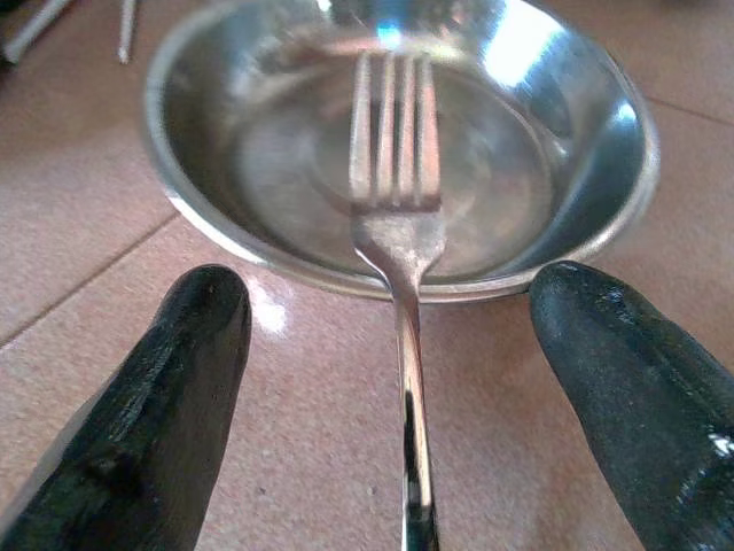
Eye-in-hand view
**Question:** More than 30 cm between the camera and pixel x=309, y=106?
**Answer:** nope

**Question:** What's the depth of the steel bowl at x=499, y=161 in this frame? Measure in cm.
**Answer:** 18.2

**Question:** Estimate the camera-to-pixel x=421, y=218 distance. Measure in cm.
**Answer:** 12.5

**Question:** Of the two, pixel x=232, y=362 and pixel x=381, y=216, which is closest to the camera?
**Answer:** pixel x=232, y=362

